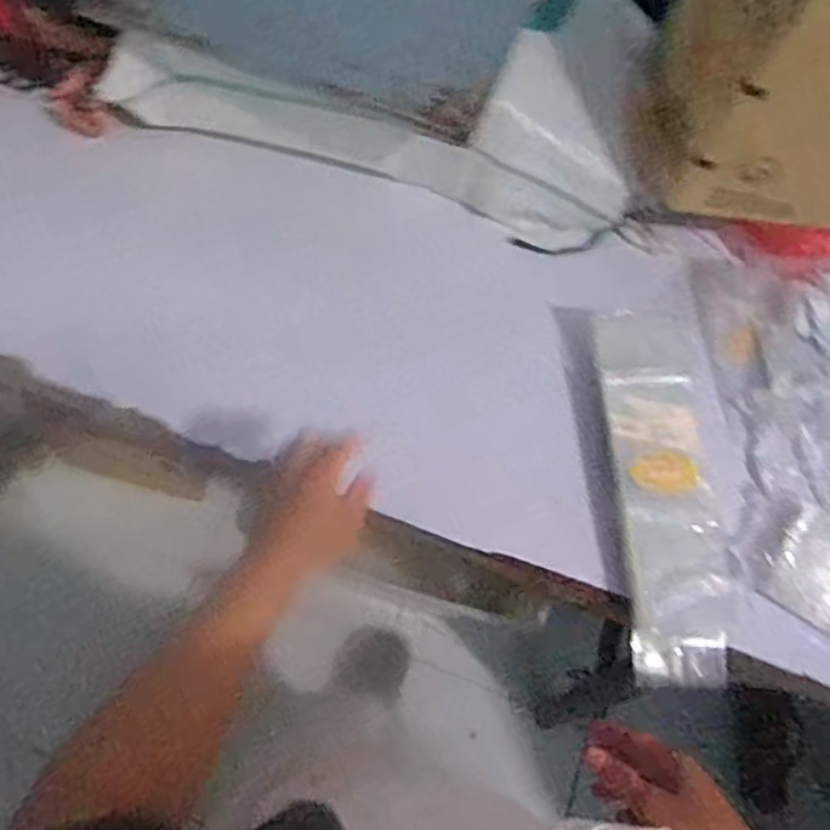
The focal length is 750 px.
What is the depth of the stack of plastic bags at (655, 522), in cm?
76.8
